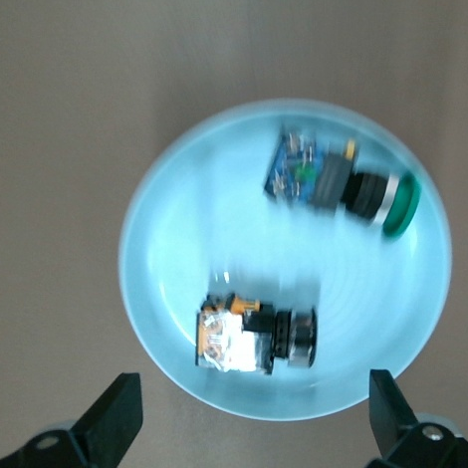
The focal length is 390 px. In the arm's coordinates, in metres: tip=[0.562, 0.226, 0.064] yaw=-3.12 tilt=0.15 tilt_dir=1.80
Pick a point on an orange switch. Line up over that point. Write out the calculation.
Orange switch: at (256, 338)
Where the gripper would land: (260, 325)
Gap right in the picture: about -0.003 m
Gap up in the picture: about -0.007 m
Picture right, in the arm's axes = (cos(yaw), sin(yaw)) = (cos(-3.12), sin(-3.12)) = (-1.000, -0.022)
Picture up, in the arm's axes = (-sin(yaw), cos(yaw)) = (0.022, -1.000)
Move = gap right * picture right + gap up * picture up = -0.003 * (-1.000, -0.022) + (-0.007) * (0.022, -1.000) = (0.003, 0.007) m
Goal = tip + move = (0.562, 0.226) + (0.003, 0.007) = (0.565, 0.233) m
Distance to move = sqrt(0.003^2 + 0.007^2) = 0.008 m
Already lined up (within 0.02 m)? 0.008 < 0.02, so yes
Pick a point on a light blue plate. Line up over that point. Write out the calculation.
Light blue plate: at (159, 250)
Where the gripper would land: (260, 325)
Gap right in the picture: about -0.058 m
Gap up in the picture: about 0.038 m
Picture right, in the arm's axes = (cos(yaw), sin(yaw)) = (cos(-3.12), sin(-3.12)) = (-1.000, -0.022)
Picture up, in the arm's axes = (-sin(yaw), cos(yaw)) = (0.022, -1.000)
Move = gap right * picture right + gap up * picture up = -0.058 * (-1.000, -0.022) + 0.038 * (0.022, -1.000) = (0.059, -0.037) m
Goal = tip + move = (0.562, 0.226) + (0.059, -0.037) = (0.621, 0.189) m
Distance to move = sqrt(0.059^2 + (-0.037)^2) = 0.070 m
Already lined up (within 0.02 m)? 0.070 >= 0.02, so no
